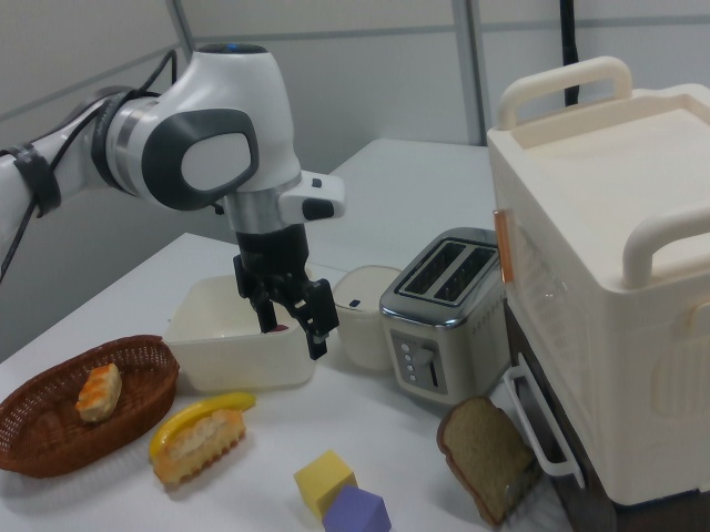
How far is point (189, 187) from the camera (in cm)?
58.9
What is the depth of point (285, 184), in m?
0.68
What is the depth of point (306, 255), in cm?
73.9
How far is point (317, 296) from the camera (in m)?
0.72
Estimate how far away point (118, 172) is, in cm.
61.4
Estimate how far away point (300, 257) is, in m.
0.73
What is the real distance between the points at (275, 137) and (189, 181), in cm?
10.6
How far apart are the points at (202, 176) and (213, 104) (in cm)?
6.7
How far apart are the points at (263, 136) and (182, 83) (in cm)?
8.7
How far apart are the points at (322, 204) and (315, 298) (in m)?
0.10
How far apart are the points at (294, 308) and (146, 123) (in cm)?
26.1
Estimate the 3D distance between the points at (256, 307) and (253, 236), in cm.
14.0
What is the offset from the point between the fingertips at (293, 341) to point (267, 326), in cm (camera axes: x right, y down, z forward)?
-3.4, -1.7, 2.3
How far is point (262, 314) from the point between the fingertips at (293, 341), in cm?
5.2
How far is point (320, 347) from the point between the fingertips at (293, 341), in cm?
6.0
